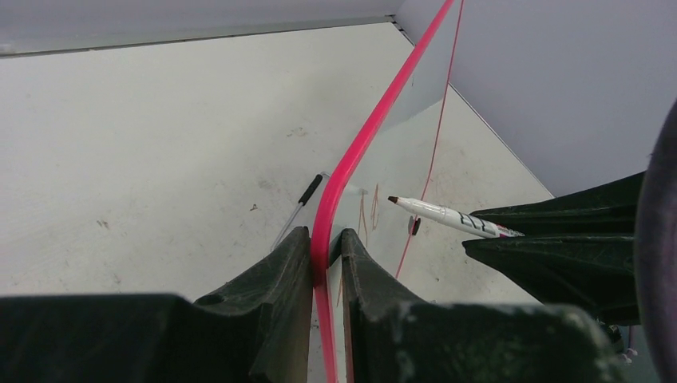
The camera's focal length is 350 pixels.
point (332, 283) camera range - 13 cm
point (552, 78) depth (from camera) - 78 cm
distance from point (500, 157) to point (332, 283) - 76 cm
